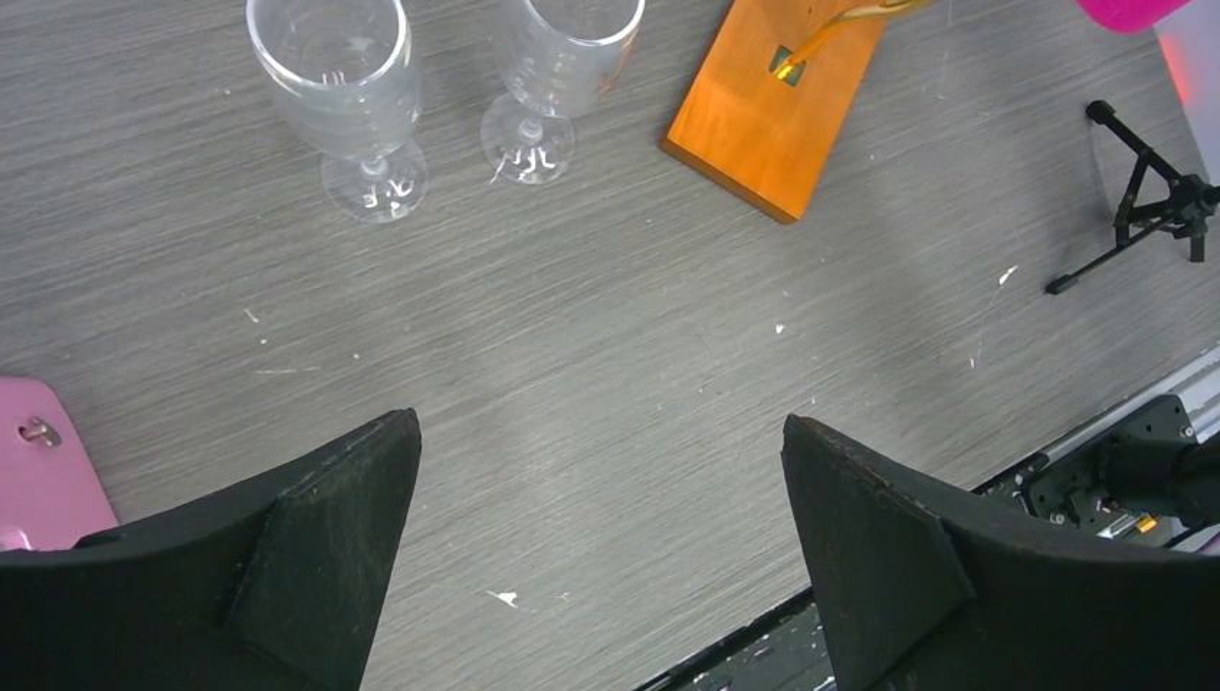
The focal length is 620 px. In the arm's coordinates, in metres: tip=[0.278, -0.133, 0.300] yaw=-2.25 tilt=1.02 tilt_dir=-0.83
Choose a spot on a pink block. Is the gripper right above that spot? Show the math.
Pink block: at (52, 497)
Going straight down, the gripper lands at: (500, 424)
Error right in the image: about -0.233 m
Error up in the image: about -0.039 m
Image right, in the arm's axes = (cos(yaw), sin(yaw)) = (cos(-2.25), sin(-2.25)) = (-0.628, -0.778)
Image up, in the arm's axes = (-sin(yaw), cos(yaw)) = (0.778, -0.628)
Move = error right * image right + error up * image up = -0.233 * (-0.628, -0.778) + (-0.039) * (0.778, -0.628) = (0.116, 0.206) m
New position = tip + move = (0.278, -0.133) + (0.116, 0.206) = (0.394, 0.073) m
Length of the move = sqrt(0.116^2 + 0.206^2) = 0.236 m
Lined up (within 0.02 m)? 0.236 >= 0.02, so no
